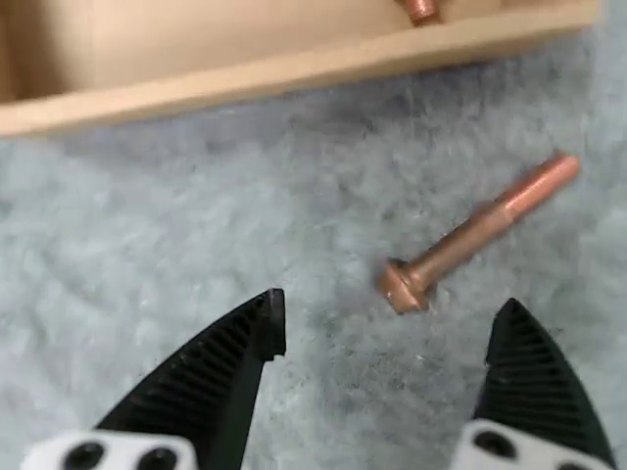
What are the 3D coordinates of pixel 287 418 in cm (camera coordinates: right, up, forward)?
(-0.5, -6.6, 15.6)

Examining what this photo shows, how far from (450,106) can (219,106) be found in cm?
7.1

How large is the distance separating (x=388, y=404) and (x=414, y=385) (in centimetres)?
1.2

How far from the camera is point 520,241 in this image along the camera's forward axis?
5.72 inches

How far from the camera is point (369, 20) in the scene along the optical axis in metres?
0.131

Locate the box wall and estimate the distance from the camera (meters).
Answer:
(293, 73), 0.104 meters

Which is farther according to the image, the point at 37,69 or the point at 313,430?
the point at 313,430

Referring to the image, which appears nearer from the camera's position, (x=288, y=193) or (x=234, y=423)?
(x=234, y=423)

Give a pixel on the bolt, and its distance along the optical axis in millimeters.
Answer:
(471, 235), 138 millimeters

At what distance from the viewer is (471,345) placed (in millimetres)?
152

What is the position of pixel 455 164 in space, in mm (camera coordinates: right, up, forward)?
(48, 20, 141)

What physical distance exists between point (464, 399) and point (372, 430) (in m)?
0.034

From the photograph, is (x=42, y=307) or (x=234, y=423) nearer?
(x=234, y=423)

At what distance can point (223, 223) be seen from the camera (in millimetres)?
143

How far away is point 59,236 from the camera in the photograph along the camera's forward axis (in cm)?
14.2

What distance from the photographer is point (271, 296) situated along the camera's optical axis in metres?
0.121

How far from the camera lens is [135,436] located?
0.075 m

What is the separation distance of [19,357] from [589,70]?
0.674 feet

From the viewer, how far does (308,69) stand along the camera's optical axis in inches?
4.08
